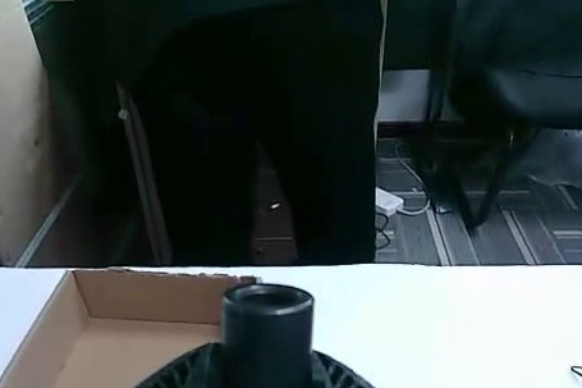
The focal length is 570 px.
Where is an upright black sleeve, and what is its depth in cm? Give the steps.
Position in the image: (267, 337)
Edge pixels: (223, 379), (312, 379)
Size in pixels = 312 - 223 = 89 px
True size: about 2.0 cm
Depth = focal length * true size / size in pixels = 570 * 2.0 / 89 = 12.8 cm
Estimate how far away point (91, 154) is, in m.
1.560
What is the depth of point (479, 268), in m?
0.490
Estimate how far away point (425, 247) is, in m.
1.523
